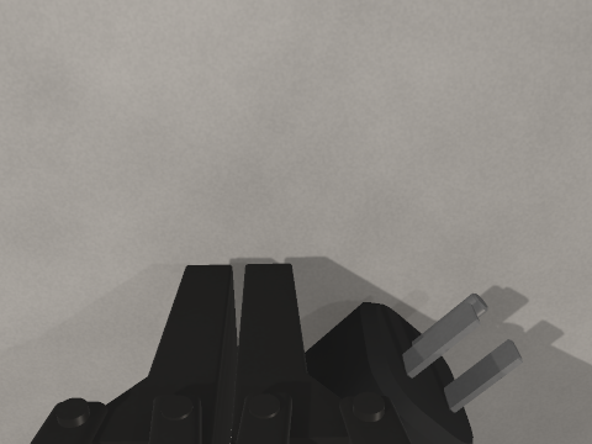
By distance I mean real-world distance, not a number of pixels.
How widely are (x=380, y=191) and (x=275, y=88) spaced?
32 millimetres

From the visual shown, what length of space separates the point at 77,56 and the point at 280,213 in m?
0.05

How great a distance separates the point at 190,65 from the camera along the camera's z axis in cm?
13.1

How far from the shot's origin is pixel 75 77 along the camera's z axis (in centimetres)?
13.2

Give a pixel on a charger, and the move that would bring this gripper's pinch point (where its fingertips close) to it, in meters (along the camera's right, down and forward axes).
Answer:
(395, 369), offset (0.031, 0.009, -0.013)

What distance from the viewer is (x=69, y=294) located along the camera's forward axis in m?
0.15

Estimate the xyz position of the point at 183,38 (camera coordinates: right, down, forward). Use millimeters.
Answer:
(-22, -36, 129)

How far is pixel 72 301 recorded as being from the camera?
0.15 m

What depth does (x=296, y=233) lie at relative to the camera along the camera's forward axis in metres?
0.15

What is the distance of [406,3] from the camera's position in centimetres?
12.6

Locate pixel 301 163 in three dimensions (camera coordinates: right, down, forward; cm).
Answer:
(0.1, -1.2, 14.0)

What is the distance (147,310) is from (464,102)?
8.5cm

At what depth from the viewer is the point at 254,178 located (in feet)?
0.46

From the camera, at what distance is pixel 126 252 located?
14.9 centimetres
